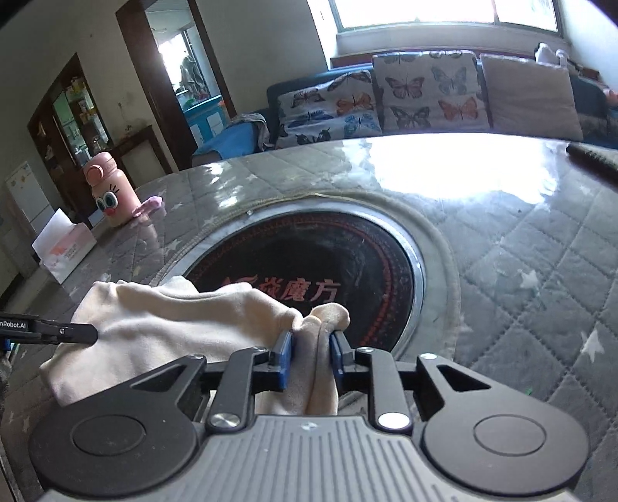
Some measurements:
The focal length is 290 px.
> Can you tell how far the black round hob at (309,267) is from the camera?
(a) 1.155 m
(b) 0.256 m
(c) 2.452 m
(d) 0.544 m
b
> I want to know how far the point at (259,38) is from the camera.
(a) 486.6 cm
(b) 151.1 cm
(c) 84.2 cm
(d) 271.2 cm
b
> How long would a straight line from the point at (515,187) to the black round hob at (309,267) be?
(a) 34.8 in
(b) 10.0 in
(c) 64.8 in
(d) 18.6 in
b
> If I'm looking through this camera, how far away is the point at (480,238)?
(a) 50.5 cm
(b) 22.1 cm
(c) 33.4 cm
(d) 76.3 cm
b
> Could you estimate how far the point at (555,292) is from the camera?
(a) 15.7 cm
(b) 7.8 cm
a
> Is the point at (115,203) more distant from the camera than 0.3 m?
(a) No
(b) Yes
b
